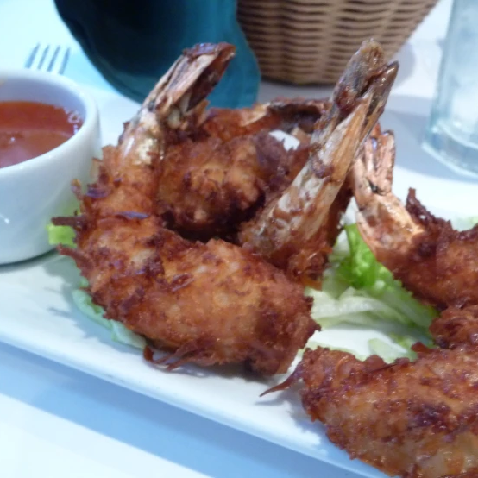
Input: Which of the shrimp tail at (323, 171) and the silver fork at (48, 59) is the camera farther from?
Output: the silver fork
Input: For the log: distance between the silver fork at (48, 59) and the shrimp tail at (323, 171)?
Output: 21.9 centimeters
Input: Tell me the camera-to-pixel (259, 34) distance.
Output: 33.5 centimeters
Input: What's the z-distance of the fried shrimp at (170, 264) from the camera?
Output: 20.7 centimeters
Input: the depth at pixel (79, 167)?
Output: 23.5 centimeters
